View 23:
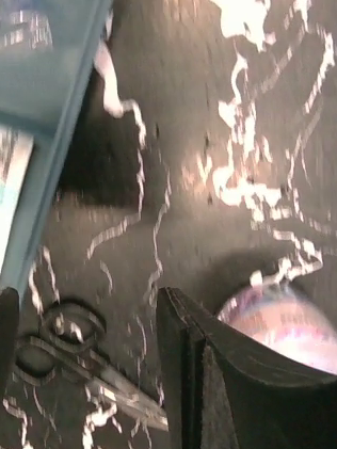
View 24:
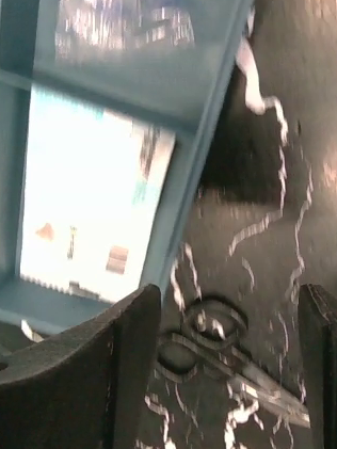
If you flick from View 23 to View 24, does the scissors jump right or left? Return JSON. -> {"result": "right"}
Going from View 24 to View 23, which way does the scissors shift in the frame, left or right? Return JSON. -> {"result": "left"}
